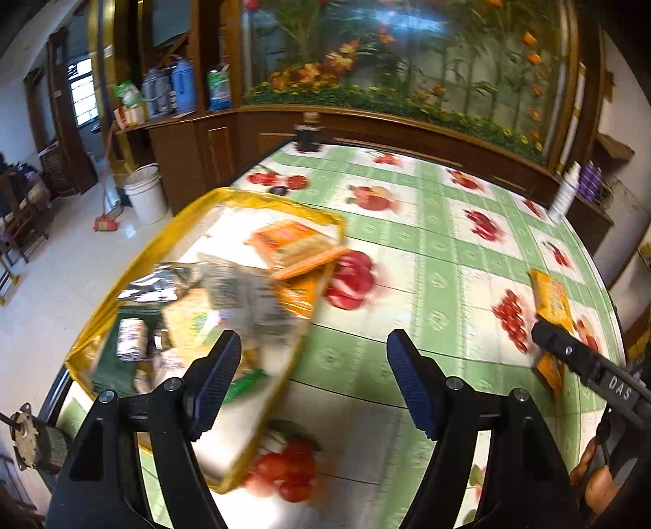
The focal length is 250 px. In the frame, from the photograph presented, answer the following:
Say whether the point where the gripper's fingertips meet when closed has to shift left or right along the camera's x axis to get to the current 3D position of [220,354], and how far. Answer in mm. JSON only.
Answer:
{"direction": "left", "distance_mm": 36}

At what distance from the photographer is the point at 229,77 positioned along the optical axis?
3.376 feet

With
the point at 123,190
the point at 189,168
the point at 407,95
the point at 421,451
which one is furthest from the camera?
the point at 123,190

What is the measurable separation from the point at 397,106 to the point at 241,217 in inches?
44.27

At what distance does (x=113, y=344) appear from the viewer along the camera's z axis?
0.160 metres

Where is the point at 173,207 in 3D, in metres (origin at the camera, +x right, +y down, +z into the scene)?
(-1.010, -0.433, 1.588)

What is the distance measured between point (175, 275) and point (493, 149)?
136.9 cm

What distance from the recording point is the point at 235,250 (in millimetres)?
295

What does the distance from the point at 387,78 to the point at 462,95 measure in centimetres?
39.1

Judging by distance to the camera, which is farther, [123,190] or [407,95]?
[123,190]

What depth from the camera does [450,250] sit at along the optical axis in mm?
311

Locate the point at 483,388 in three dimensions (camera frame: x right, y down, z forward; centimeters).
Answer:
(16.1, 11.5, 17.6)

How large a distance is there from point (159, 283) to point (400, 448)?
24.5 centimetres

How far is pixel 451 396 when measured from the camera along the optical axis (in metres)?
0.065

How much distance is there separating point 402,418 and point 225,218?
32.3cm

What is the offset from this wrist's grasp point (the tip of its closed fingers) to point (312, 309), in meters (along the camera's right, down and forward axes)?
(0.000, -0.001, 0.067)

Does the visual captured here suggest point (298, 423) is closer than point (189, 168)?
Yes

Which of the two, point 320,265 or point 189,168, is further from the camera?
point 189,168

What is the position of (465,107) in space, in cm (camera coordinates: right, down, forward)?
(76.6, -80.4, 89.8)

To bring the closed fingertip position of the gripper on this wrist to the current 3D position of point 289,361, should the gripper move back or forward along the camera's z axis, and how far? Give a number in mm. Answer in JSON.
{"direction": "forward", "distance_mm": 40}

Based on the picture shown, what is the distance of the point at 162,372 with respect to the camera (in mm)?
182

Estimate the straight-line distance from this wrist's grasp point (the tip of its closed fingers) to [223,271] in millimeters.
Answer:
87

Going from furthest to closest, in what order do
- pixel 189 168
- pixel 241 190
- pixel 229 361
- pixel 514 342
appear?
pixel 189 168, pixel 241 190, pixel 514 342, pixel 229 361

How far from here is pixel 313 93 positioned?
3.467ft

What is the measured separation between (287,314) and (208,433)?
11.8 centimetres

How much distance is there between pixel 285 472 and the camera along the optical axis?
13.7cm

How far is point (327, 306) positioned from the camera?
0.247 metres
